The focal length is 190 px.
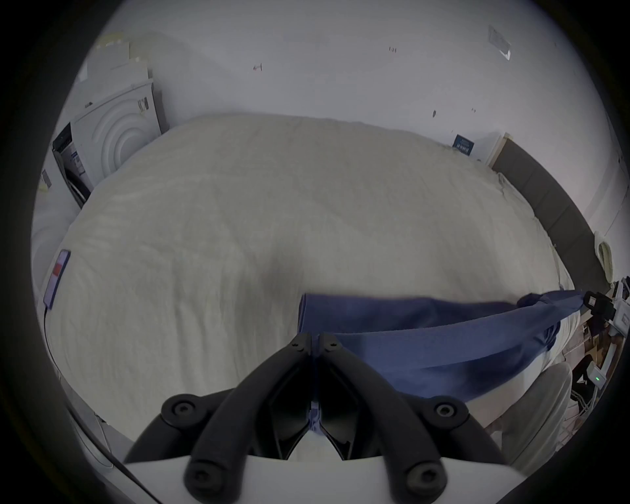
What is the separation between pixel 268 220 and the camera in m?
0.29

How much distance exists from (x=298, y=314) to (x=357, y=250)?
13.1 cm

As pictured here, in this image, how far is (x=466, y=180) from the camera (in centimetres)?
54.0

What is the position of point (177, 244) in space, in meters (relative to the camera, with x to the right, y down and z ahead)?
(-0.220, -0.013, 0.244)

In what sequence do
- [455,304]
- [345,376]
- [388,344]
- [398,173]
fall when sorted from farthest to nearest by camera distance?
[398,173], [455,304], [388,344], [345,376]

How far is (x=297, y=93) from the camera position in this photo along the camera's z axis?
28.00 inches

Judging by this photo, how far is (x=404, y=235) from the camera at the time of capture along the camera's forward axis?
1.013ft

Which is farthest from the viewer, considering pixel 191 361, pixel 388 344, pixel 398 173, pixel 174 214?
pixel 398 173

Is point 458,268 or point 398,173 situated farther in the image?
point 398,173

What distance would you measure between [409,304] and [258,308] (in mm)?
197

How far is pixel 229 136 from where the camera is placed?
497 mm

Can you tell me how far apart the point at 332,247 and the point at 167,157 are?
571 mm

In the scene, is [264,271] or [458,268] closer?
[264,271]

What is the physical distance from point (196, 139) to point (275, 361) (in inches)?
28.45

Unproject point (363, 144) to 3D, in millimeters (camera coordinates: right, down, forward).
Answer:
(163, -370, 554)

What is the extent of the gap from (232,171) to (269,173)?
0.09 m

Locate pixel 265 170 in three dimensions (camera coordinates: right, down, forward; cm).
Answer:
(-10.9, -18.1, 37.5)

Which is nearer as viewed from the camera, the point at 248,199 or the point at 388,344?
the point at 388,344

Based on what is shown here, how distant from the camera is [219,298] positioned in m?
0.21

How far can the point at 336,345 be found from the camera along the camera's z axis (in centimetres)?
8.9

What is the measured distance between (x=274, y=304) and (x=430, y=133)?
4.057 feet

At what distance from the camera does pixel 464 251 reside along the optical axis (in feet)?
1.02

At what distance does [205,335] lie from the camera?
0.18m
